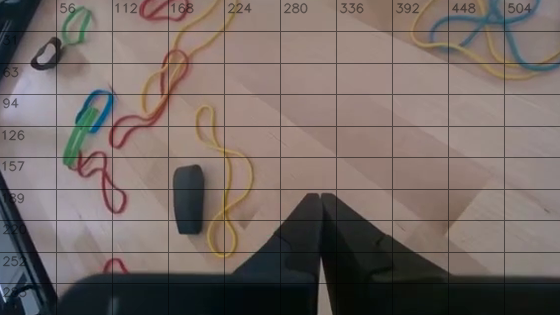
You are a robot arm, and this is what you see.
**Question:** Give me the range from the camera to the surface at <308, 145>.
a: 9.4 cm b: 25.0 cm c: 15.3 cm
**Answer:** b

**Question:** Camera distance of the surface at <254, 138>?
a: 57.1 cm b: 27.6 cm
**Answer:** b

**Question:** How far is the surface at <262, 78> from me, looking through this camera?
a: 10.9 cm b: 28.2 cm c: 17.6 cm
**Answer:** b

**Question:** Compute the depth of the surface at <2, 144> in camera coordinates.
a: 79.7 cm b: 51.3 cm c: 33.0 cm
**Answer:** b

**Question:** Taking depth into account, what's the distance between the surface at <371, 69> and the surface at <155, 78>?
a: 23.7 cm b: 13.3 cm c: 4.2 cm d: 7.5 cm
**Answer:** a

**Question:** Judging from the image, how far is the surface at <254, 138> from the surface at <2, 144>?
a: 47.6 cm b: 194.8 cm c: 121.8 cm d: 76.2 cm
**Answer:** a

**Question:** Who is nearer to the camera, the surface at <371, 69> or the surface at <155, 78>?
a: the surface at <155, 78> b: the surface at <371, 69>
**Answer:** b

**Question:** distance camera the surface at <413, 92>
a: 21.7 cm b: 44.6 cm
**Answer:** a

